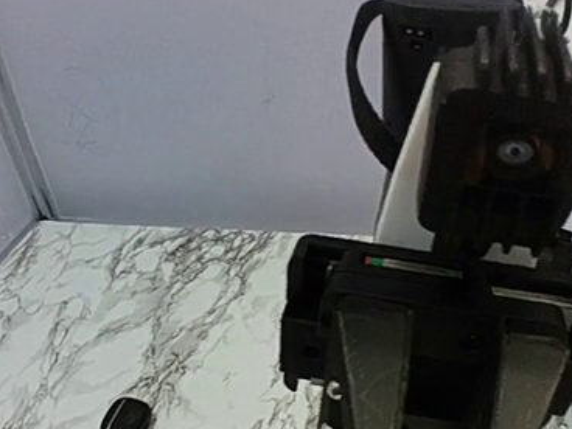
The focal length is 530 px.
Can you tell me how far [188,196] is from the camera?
810 millimetres

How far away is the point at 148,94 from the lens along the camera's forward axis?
721 millimetres

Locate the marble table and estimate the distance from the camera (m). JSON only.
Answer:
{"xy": [78, 300], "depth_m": 0.654}

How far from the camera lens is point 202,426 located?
0.478 m

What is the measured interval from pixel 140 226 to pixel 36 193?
24.3cm

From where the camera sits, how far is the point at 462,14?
0.174 meters

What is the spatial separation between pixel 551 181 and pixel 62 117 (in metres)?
0.806

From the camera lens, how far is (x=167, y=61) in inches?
27.02

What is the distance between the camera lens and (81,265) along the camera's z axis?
0.719 m

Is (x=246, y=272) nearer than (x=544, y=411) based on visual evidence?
No

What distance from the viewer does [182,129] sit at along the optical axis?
2.435 ft

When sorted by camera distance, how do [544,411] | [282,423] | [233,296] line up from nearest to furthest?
[544,411] → [282,423] → [233,296]

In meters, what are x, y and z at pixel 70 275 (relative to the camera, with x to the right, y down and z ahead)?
(-0.304, 0.087, 0.698)

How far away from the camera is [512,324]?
0.132 meters

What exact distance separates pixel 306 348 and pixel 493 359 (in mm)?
61

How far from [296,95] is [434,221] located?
57.9 cm

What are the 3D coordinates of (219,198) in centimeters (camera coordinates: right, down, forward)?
(-10.1, -2.5, 79.9)

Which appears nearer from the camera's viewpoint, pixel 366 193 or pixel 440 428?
pixel 440 428

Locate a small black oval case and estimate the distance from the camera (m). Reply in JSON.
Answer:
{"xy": [126, 420], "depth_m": 0.468}
